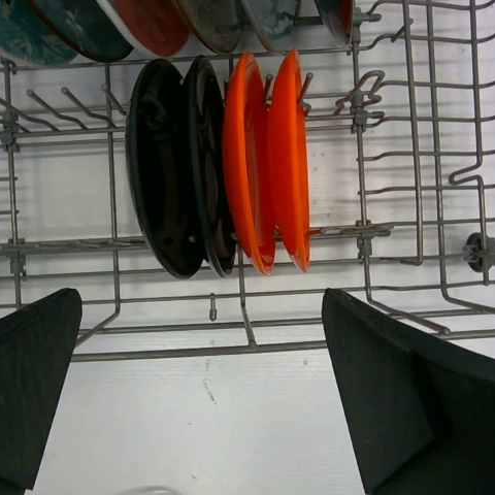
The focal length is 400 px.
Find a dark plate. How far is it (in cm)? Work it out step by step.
Position in the image: (158, 160)
Edge pixels: (147, 65), (175, 275)
Span in pixels = sqrt((175 - 147)**2 + (275 - 65)**2) = 212 px
True span ~ 12.8 cm
Depth = focal length * true span / span in pixels = 400 * 12.8 / 212 = 24.2 cm
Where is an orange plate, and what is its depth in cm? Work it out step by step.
Position in the image: (245, 118)
Edge pixels: (239, 60), (254, 264)
Span in pixels = sqrt((254 - 239)**2 + (264 - 60)**2) = 205 px
True span ~ 12.0 cm
Depth = focal length * true span / span in pixels = 400 * 12.0 / 205 = 23.4 cm
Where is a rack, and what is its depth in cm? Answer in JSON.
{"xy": [431, 134], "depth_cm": 37.6}
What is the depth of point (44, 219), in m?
0.388
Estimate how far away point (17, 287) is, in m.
0.355
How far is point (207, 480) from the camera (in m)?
0.393
